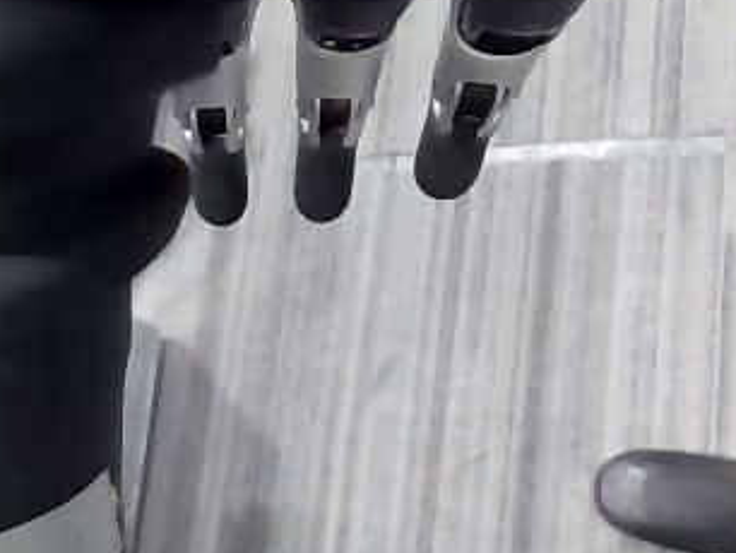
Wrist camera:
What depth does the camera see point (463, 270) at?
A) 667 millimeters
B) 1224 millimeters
A
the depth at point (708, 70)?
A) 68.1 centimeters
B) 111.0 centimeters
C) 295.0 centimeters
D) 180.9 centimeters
A
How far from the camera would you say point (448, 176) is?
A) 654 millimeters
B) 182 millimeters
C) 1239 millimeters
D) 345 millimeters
B
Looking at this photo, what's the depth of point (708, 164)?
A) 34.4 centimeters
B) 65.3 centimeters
B
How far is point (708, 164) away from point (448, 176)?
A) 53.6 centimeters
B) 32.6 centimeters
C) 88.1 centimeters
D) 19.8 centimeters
A
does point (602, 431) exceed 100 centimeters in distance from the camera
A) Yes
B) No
B
